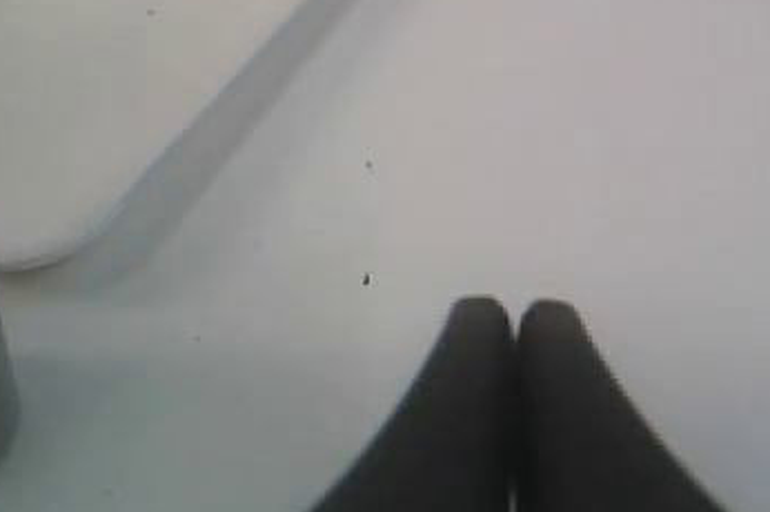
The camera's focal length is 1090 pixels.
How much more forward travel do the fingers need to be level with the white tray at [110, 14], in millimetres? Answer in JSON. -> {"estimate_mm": 374}
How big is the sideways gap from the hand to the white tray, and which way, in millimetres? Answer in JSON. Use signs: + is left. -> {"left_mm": 170}
